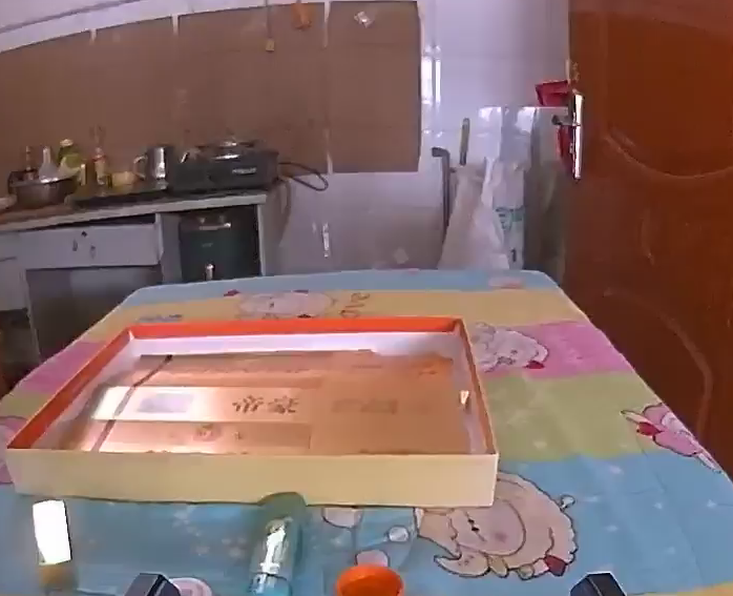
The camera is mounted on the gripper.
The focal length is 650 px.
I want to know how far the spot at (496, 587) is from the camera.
0.9 ft

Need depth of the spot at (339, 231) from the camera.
8.0 ft

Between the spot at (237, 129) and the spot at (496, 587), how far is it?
7.5 ft

